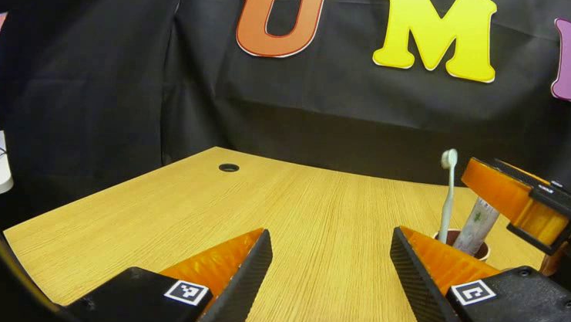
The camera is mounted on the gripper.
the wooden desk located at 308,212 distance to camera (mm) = 421
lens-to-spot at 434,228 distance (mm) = 374
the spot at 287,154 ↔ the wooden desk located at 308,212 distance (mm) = 322
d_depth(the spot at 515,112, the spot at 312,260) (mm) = 135
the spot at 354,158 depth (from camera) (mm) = 649
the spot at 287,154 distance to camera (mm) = 715
